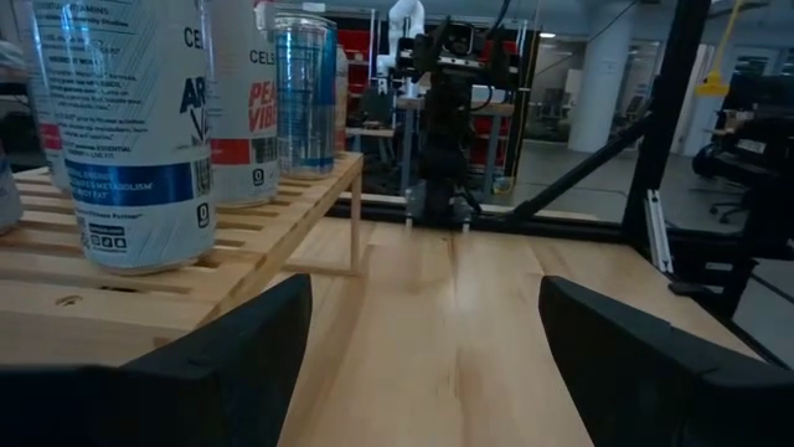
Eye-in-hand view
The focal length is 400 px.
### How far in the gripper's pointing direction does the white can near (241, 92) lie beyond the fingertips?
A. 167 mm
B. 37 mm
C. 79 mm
A

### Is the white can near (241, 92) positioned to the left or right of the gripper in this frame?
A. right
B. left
B

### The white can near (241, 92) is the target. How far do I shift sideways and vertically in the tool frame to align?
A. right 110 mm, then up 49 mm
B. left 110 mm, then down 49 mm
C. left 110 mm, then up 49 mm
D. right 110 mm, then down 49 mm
C

